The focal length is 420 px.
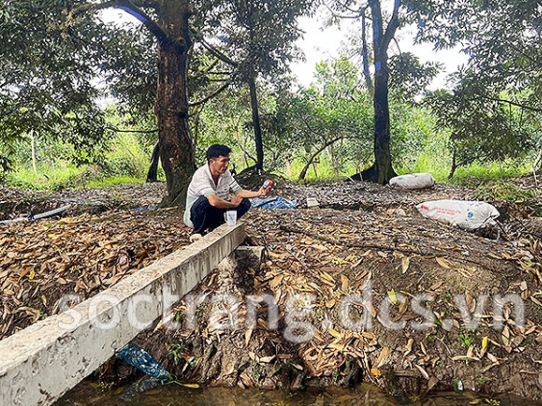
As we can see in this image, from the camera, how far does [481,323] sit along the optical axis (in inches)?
113

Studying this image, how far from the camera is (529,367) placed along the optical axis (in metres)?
2.66

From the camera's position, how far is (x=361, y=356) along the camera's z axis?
2805 millimetres

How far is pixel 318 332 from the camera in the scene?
2977 mm

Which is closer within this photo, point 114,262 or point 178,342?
point 178,342

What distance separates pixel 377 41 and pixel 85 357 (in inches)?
408

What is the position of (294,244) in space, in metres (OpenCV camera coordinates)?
(0.21, 0.38, 3.81)

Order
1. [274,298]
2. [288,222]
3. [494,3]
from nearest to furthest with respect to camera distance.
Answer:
[274,298], [288,222], [494,3]

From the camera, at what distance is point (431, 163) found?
695 inches

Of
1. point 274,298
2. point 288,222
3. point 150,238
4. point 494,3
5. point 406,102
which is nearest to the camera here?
point 274,298

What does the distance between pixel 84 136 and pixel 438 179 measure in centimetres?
860

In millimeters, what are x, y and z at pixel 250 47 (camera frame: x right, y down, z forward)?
(-381, -2913, 7904)

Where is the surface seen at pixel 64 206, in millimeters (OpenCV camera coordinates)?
(-3404, 56, 6900)

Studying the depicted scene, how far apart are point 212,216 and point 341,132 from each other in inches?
386

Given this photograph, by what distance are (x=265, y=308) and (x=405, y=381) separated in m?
1.06

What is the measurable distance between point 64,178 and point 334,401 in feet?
43.9

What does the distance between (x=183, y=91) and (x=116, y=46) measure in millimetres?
1709

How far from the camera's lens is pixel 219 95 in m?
12.3

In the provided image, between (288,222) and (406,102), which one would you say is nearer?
(288,222)

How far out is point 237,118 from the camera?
15.6 metres

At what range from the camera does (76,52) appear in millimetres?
6370

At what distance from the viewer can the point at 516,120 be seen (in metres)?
13.5

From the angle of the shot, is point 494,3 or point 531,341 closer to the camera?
point 531,341
